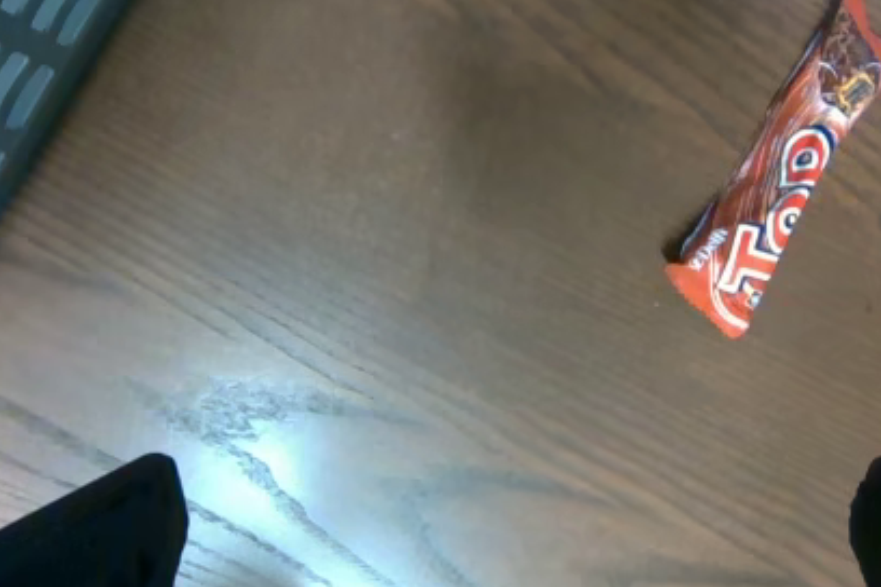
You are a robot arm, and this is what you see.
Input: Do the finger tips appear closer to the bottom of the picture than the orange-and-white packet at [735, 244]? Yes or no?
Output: Yes.
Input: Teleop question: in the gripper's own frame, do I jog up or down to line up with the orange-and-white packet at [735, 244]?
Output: Down.
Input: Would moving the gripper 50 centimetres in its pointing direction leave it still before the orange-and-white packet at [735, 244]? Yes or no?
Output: No.
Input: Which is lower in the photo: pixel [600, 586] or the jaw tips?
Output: Pixel [600, 586].
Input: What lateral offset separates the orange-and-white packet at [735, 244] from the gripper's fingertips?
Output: Right: 10.2 centimetres.
